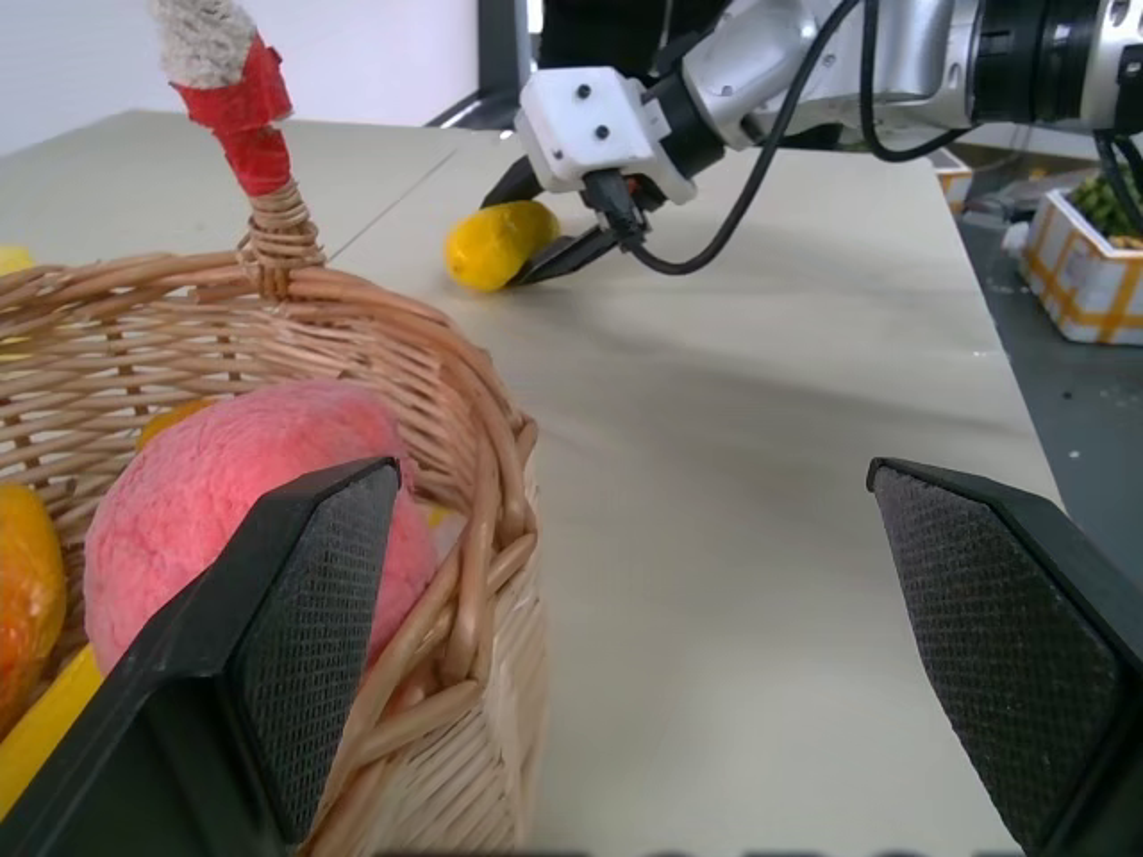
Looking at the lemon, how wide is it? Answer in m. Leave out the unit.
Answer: 0.042
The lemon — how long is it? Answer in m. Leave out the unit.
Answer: 0.063
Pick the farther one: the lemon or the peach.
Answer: lemon
